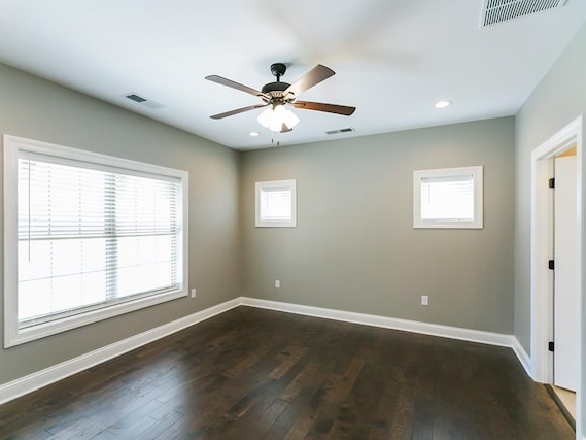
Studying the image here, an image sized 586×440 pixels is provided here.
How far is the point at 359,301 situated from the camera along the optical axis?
4.38 m

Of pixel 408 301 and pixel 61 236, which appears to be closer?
pixel 61 236

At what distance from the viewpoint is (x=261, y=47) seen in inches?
85.1

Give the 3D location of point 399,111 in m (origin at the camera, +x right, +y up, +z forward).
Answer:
(1.26, 1.29, 3.46)

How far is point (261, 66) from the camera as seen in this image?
2.42 m

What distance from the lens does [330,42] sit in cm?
210

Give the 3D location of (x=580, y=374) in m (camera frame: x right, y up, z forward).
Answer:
(1.82, -0.98, 1.87)

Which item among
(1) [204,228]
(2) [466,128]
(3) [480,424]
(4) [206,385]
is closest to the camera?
(3) [480,424]

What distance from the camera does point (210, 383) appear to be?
104 inches

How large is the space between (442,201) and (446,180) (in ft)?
0.92

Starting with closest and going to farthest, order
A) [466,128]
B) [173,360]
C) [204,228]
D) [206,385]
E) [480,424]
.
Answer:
1. [480,424]
2. [206,385]
3. [173,360]
4. [466,128]
5. [204,228]

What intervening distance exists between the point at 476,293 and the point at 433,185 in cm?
149

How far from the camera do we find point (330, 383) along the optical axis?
106 inches

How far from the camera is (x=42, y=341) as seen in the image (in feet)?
8.38

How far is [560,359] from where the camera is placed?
8.75 ft

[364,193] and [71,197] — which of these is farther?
[364,193]

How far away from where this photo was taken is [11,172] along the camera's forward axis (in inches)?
92.9

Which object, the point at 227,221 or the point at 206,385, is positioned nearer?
the point at 206,385

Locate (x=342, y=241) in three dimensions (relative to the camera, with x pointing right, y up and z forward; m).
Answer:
(0.77, -0.34, 4.51)

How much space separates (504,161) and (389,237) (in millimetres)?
1658

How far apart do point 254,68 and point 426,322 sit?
3.78 metres

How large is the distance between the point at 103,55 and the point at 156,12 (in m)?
0.78

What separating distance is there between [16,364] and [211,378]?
1.65 m
